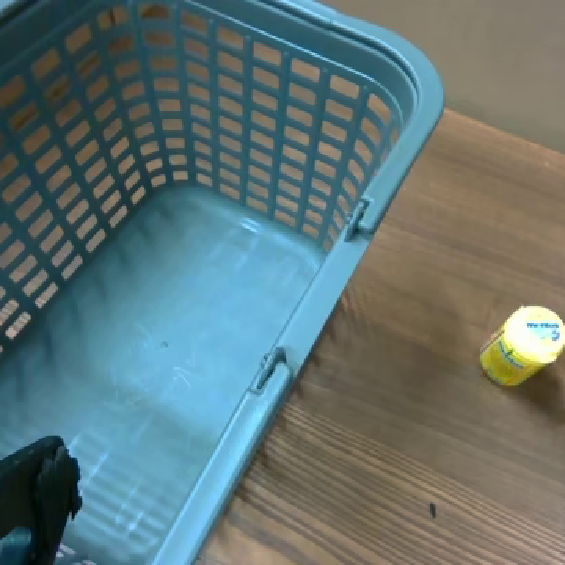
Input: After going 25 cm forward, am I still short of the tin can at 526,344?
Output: Yes.
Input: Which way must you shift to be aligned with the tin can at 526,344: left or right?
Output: Right.
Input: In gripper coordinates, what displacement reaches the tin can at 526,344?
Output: Right by 18.4 cm, down by 19.0 cm and forward by 33.4 cm.
